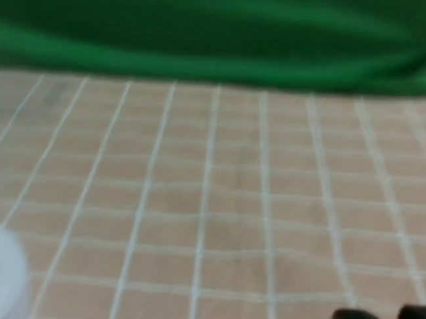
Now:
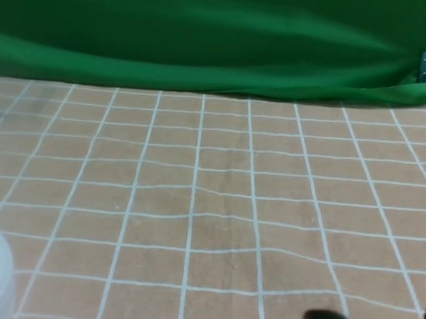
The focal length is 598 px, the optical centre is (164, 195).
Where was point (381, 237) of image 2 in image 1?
[394, 236]
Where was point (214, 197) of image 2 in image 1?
[225, 195]
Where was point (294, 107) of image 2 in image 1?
[309, 99]
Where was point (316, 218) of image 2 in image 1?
[328, 217]
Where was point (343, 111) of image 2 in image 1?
[359, 103]
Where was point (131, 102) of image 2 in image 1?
[143, 96]
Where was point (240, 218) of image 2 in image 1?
[252, 218]
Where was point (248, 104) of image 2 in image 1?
[261, 97]
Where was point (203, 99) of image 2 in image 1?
[217, 92]
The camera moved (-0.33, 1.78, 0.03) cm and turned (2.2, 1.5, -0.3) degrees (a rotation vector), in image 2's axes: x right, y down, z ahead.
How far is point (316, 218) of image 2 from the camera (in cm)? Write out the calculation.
Match in image 1: (328, 217)
Lens distortion: small
Corrected for the turn = (328, 217) rotated by (-2.2, -1.5, 0.3) degrees = (311, 241)
Disparity in y = 241 - 218 = 23 px
Pixels from centre = 241 - 195 = 46 px
Depth = (focal length * move down - pixels from centre * move ahead) / disparity = (598 * 1.78 - 46 * 0.03) / 23 = (1064.44 - 1.38) / 23 = 1063.06 / 23 = 46.2 cm
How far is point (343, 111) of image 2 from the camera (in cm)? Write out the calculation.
Match in image 1: (359, 103)
Lens distortion: small
Corrected for the turn = (359, 103) rotated by (-2.2, -1.5, 0.3) degrees = (341, 128)
Disparity in y = 128 - 111 = 17 px
Pixels from centre = 128 - 195 = -67 px
Depth = (focal length * move down - pixels from centre * move ahead) / disparity = (598 * 1.78 - (-67) * 0.03) / 17 = (1064.44 - (-2.01)) / 17 = 1066.45 / 17 = 62.7 cm
